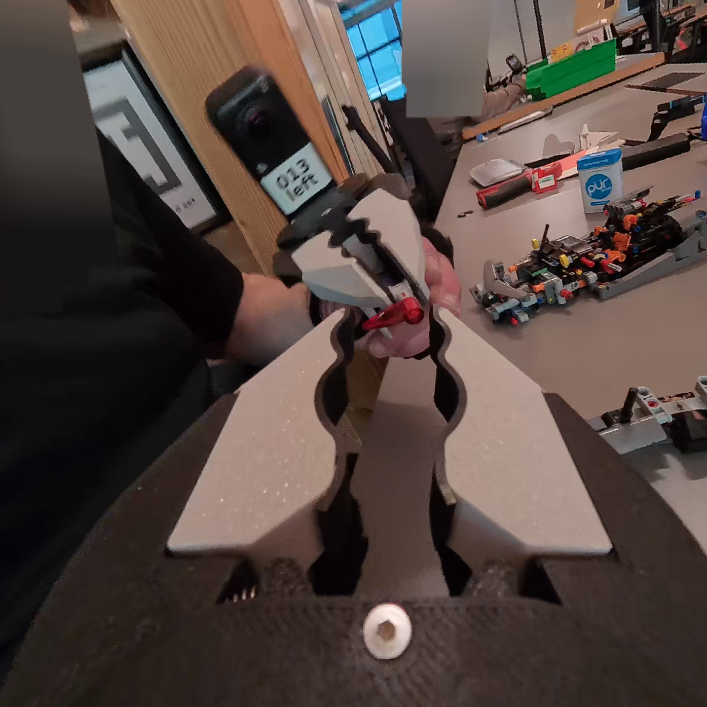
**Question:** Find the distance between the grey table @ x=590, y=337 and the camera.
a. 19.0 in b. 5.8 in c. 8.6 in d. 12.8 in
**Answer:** d

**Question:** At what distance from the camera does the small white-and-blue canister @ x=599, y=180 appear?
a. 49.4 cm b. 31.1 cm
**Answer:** a

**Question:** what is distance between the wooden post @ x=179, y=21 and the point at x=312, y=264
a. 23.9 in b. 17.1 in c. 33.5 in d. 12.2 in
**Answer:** a

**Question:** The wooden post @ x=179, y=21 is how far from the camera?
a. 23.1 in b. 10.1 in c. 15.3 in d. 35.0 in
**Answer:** a

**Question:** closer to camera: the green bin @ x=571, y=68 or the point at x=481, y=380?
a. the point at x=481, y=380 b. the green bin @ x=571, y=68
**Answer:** a

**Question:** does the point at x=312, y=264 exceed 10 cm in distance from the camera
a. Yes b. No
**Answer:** a

